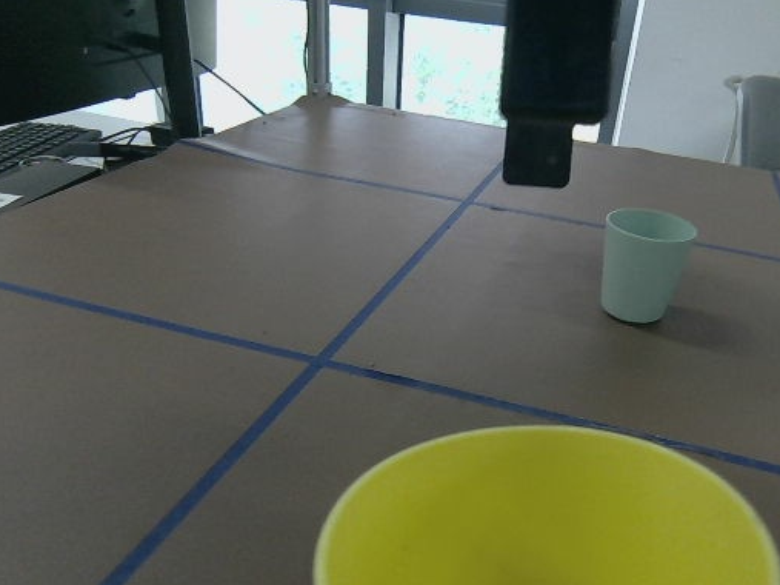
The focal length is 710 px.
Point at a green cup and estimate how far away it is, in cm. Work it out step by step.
Location: (646, 264)
Opposite edges: (633, 324), (654, 210)
Size in pixels = sqrt((654 - 633)^2 + (324 - 210)^2) = 116 px
Real size ≈ 10.6 cm
Depth = focal length * real size / size in pixels = 710 * 10.6 / 116 = 64.9 cm
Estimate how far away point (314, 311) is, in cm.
59.9
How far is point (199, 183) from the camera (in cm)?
82.8
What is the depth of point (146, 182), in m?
0.815
